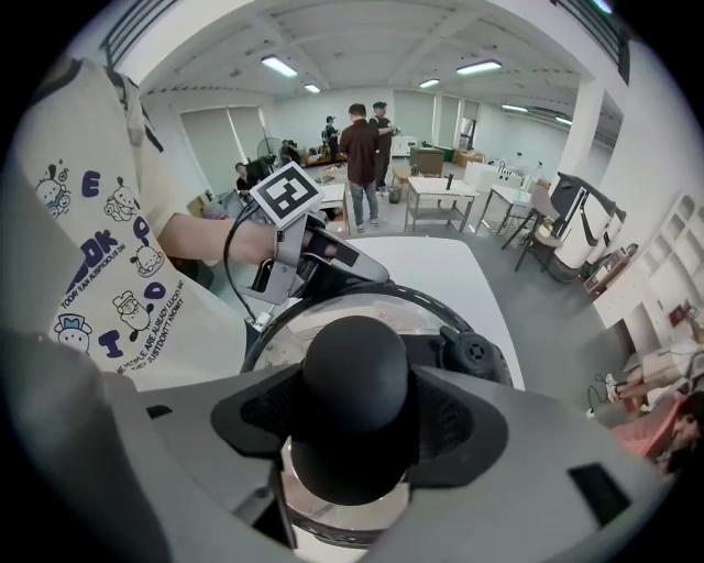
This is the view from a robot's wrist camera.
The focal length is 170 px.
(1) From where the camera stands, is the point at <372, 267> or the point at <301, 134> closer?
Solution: point at <372, 267>
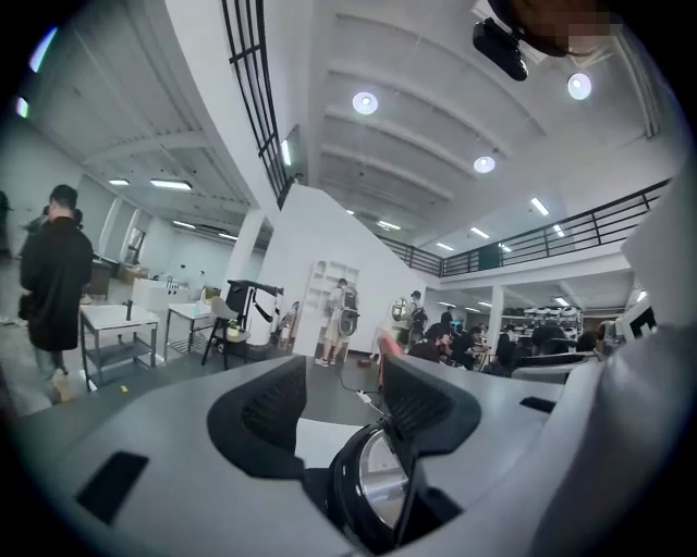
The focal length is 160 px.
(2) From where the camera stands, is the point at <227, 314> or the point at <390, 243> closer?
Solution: point at <227, 314>
